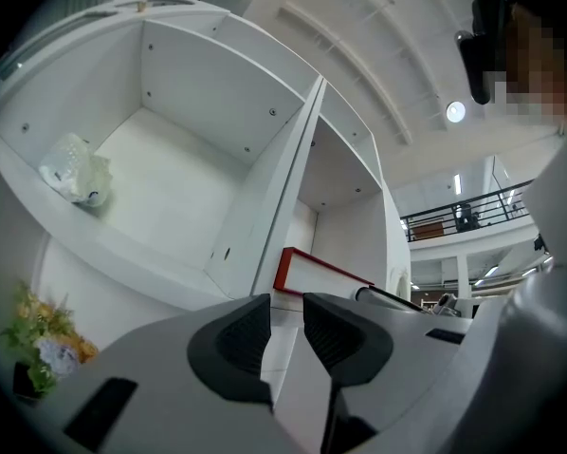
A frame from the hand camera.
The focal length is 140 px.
Prompt: Camera-to-surface at (x=175, y=179) range?
A) 479 mm
B) 273 mm
C) 841 mm
D) 155 mm
Response: B)

Prompt: Say which is more distant from the camera: the surface at (x=315, y=251) or the surface at (x=157, y=241).
A) the surface at (x=157, y=241)
B) the surface at (x=315, y=251)
Response: B)

Prompt: Taking depth into account, what's the distance between the surface at (x=399, y=248) and the surface at (x=393, y=292)?
A) 700 mm
B) 342 mm
Response: A)

Prompt: The surface at (x=393, y=292) — depth?
A) 761 mm
B) 1490 mm
Response: A)

Prompt: Which is the more distant of the surface at (x=354, y=268) and the surface at (x=399, y=248)?
A) the surface at (x=354, y=268)
B) the surface at (x=399, y=248)
Response: B)

Prompt: How far away from the viewer does the surface at (x=235, y=166) sit?
A) 668 mm
B) 365 mm
Response: B)

